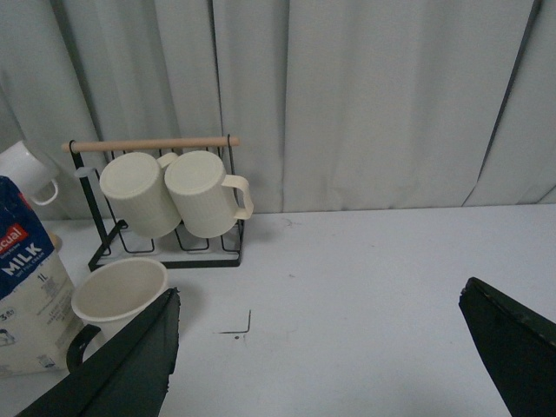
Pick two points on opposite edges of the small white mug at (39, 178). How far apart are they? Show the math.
Actual size ≈ 9.4 cm
Edges: (6, 150), (57, 194)
Apparent size = sqrt((57 - 6)^2 + (194 - 150)^2) = 67 px
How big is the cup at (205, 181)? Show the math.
Actual size ≈ 11.4 cm
Edges: (191, 152), (229, 230)
Apparent size = sqrt((229 - 191)^2 + (230 - 152)^2) = 87 px
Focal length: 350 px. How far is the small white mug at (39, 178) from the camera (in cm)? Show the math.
Depth = focal length * actual size / apparent size = 350 * 9.4 / 67 = 49.1 cm
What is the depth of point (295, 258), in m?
0.525
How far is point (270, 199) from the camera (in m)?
0.614
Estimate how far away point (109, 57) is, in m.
0.453
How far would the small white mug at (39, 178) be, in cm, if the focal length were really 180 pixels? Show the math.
Depth = focal length * actual size / apparent size = 180 * 9.4 / 67 = 25.3 cm
